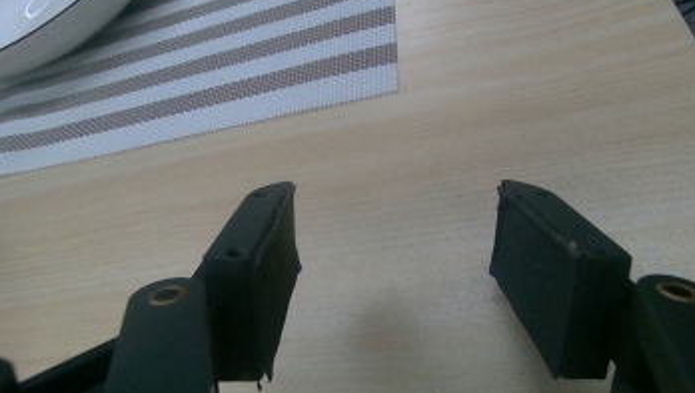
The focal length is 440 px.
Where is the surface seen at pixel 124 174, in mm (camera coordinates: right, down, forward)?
(-97, -10, 191)

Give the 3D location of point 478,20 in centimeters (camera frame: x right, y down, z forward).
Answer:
(5.0, -6.7, 16.3)

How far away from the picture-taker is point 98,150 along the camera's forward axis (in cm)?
20.5

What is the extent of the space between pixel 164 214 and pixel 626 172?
0.522 ft

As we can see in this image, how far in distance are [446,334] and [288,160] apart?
0.274 feet

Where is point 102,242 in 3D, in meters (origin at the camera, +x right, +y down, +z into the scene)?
(-0.098, 0.018, 0.176)

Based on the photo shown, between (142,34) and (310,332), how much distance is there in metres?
0.203

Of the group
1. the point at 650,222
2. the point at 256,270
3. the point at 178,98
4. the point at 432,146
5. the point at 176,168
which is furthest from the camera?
the point at 178,98

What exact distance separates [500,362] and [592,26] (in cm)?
11.6

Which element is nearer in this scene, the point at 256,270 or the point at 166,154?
the point at 256,270

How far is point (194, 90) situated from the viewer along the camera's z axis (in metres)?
0.201

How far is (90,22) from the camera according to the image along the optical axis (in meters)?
0.226

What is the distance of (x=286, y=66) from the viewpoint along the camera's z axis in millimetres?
188

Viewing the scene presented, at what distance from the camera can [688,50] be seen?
129 millimetres

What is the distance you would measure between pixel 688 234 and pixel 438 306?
2.58 inches

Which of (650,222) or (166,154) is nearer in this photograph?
(650,222)

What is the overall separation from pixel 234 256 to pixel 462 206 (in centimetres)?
7.9

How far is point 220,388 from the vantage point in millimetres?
128

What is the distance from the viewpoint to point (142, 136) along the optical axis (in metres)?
0.198

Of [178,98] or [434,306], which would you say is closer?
[434,306]

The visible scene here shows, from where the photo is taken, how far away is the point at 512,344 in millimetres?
110

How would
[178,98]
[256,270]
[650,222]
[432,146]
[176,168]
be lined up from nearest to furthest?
[256,270]
[650,222]
[432,146]
[176,168]
[178,98]

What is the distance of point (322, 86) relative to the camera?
17.4cm
